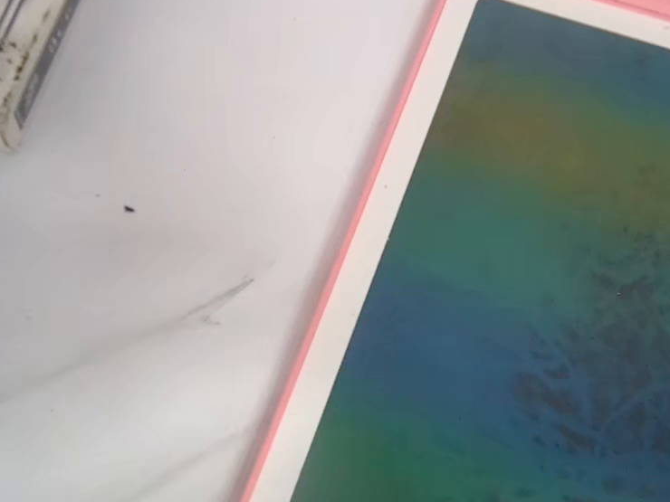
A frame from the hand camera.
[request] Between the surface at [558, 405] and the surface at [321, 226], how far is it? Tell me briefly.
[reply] Around 7.3 cm.
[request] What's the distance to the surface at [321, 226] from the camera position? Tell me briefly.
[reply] Estimated at 16.4 cm.
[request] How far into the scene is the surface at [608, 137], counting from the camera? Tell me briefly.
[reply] Maybe 16.7 cm.
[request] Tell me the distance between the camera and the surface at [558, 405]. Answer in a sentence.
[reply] I'd say 14.5 cm.
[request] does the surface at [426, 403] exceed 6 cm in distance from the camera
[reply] Yes.
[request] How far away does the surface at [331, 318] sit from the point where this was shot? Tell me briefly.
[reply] Roughly 15.3 cm from the viewpoint.
